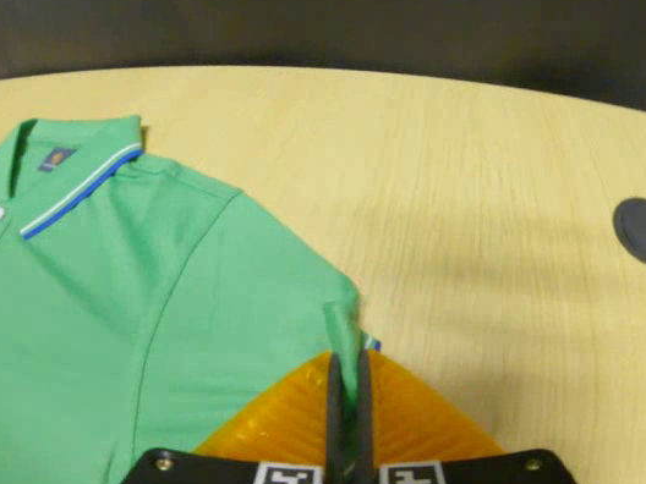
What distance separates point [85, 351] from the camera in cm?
Around 17.0 cm

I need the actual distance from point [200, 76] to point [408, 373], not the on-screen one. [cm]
Around 31.8 cm

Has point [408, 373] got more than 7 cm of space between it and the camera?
Yes

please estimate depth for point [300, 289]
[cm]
Around 18.3 cm

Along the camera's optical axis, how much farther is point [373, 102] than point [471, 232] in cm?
Around 7.9 cm

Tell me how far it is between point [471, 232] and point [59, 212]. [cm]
Around 25.1 cm

